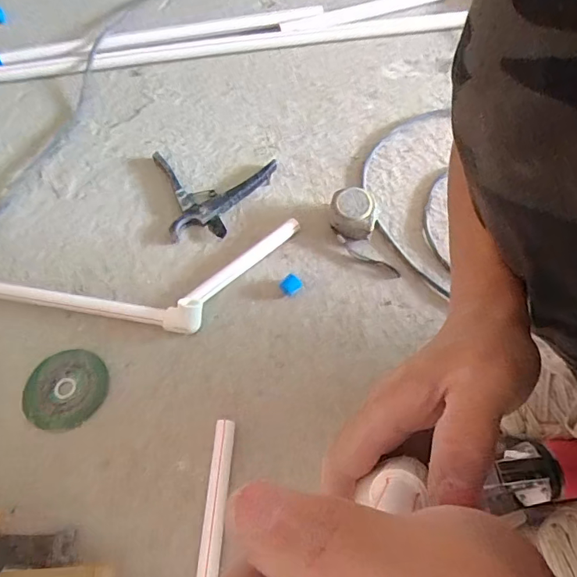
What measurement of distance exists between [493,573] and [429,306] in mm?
475

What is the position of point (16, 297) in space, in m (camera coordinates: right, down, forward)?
(-0.332, 0.011, 0.544)

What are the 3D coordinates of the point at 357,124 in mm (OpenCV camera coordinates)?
(112, -265, 722)

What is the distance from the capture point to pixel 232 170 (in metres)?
0.670

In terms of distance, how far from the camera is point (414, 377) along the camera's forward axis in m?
0.227

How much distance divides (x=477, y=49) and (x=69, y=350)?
0.528 meters

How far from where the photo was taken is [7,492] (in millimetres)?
459

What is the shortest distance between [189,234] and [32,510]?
1.189ft

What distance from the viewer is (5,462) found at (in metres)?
0.470

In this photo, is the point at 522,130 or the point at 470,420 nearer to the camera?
the point at 522,130

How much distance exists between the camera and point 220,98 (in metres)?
0.746

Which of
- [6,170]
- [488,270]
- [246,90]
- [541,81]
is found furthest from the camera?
[246,90]

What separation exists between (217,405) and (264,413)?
55 mm

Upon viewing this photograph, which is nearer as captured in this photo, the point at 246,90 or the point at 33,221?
the point at 33,221

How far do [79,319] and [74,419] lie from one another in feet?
0.404

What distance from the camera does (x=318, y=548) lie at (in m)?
0.116

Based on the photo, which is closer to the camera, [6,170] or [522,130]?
[522,130]

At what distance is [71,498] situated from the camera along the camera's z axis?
0.463 meters

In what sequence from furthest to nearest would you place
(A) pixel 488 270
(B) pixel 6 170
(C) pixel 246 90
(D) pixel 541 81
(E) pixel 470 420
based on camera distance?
(C) pixel 246 90 > (B) pixel 6 170 > (A) pixel 488 270 > (E) pixel 470 420 > (D) pixel 541 81

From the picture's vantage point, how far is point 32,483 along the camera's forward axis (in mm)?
465

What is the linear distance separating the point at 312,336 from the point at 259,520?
1.384 feet

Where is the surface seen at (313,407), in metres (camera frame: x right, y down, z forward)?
(0.028, 0.135, 0.507)

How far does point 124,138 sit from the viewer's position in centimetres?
70.0
